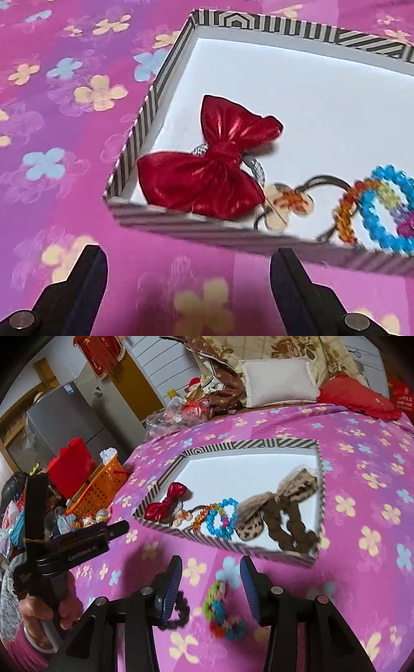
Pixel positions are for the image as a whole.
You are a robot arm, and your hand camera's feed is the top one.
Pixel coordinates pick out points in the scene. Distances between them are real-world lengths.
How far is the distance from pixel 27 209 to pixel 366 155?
0.863ft

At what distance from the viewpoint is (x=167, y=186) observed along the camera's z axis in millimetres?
213

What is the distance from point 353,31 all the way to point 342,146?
0.419 ft

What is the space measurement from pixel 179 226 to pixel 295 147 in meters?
0.115

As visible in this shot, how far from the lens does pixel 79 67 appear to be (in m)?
0.332

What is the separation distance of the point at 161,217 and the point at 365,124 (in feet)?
0.629

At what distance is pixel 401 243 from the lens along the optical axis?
0.202m

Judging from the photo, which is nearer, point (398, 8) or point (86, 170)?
point (86, 170)

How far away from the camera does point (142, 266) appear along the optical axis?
20.7 cm

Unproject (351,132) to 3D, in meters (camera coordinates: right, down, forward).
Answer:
(0.120, -0.029, 0.267)

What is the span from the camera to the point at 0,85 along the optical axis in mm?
324

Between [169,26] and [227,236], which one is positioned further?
[169,26]

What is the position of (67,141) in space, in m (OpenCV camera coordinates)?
(-0.115, -0.022, 0.271)

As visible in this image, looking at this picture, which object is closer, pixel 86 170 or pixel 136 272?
pixel 136 272

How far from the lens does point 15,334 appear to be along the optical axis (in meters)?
0.066

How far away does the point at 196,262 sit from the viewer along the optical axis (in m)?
0.208

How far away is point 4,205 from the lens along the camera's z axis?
0.766 ft

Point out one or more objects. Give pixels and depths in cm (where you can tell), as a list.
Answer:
- blue bead bracelet (393, 209)
- red bow (211, 165): 22.2 cm
- charm hair tie (290, 200)
- striped-rim white tray (332, 36): 30.9 cm
